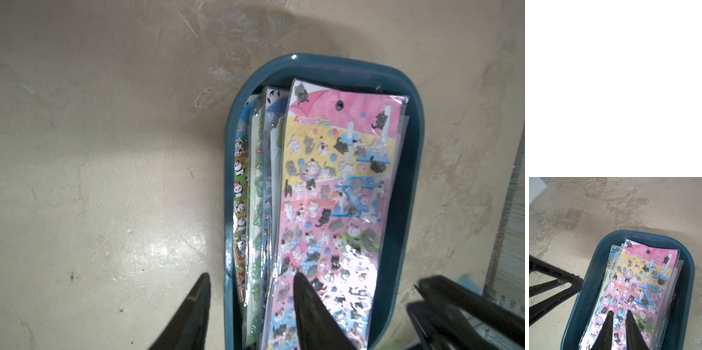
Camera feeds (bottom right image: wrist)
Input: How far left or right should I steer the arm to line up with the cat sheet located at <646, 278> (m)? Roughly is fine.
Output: Right 0.05 m
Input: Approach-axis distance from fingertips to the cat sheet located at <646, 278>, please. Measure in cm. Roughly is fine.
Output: 8 cm
